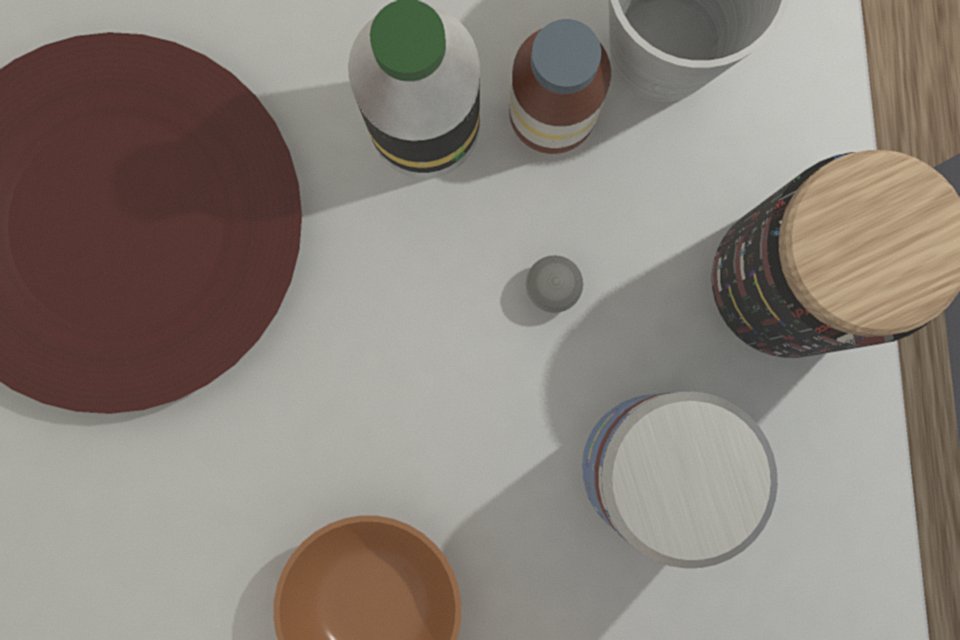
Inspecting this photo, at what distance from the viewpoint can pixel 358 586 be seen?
0.606 meters

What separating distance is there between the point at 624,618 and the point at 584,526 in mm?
50

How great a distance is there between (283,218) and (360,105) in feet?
0.355

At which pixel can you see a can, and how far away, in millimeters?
(681, 477), 504 millimeters

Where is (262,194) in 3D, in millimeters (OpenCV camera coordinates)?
(-110, -64, 613)

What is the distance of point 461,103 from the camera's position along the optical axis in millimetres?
519

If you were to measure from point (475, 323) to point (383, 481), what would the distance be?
0.305 feet

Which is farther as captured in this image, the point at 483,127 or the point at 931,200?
the point at 483,127

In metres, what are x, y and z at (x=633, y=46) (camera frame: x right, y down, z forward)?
(0.068, -0.121, 0.535)

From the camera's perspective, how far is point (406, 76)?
19.02 inches

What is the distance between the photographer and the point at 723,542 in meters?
0.502

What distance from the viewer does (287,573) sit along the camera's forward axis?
58.2 centimetres

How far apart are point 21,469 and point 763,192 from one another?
15.96 inches

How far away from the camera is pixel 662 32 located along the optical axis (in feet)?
2.055

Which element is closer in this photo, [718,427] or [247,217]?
[718,427]

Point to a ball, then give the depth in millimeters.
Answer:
(554, 284), 592 millimeters

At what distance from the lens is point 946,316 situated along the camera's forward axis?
1.450 metres

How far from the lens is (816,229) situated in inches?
18.73

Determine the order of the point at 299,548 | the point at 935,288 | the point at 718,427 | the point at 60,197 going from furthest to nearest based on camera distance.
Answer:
the point at 60,197 → the point at 299,548 → the point at 718,427 → the point at 935,288
